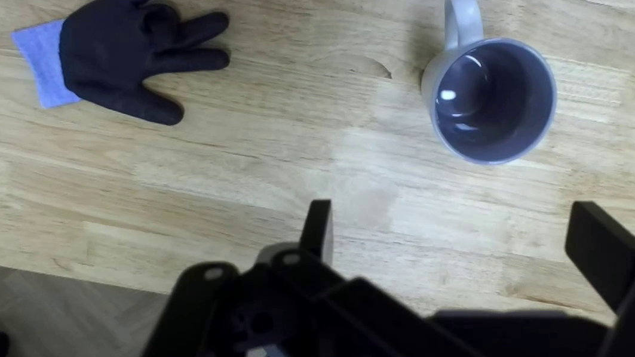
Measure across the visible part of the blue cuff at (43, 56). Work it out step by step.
Physical size ≈ 7.3 cm
Endpoints: (37, 25), (54, 106)
Apparent size = sqrt((54 - 37)^2 + (106 - 25)^2) = 83 px
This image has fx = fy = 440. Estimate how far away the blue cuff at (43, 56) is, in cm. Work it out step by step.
Depth = focal length * physical size / apparent size = 440 * 7.3 / 83 = 38.7 cm
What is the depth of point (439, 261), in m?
0.469
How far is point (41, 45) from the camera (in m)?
0.400
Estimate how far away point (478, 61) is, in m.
0.399
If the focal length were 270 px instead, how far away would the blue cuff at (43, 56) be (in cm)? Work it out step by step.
Depth = focal length * physical size / apparent size = 270 * 7.3 / 83 = 23.7 cm
